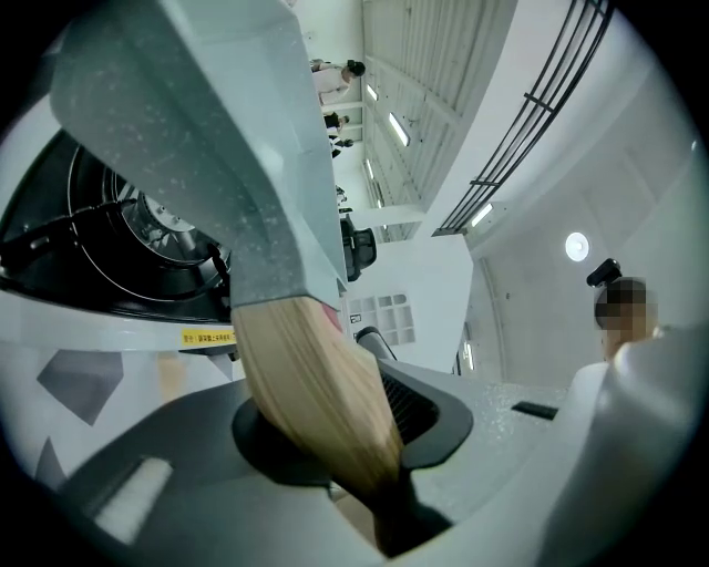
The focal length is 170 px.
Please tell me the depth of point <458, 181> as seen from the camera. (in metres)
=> 1.82
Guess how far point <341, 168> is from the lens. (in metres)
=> 5.13
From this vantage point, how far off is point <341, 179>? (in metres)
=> 5.11
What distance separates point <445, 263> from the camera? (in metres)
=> 3.27
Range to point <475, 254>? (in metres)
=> 4.73
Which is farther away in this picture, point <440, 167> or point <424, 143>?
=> point <424, 143>
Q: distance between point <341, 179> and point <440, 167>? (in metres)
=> 4.06
